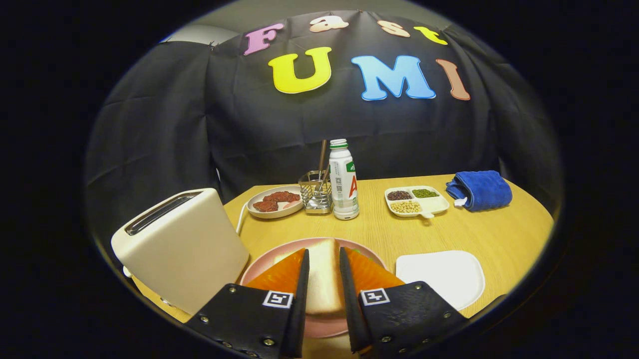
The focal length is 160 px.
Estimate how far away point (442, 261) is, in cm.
19.3
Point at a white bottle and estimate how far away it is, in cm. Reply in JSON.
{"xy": [343, 179], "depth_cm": 36.2}
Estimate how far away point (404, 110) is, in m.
0.592
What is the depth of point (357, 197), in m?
0.392
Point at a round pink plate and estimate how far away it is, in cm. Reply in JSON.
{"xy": [264, 264], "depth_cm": 22.9}
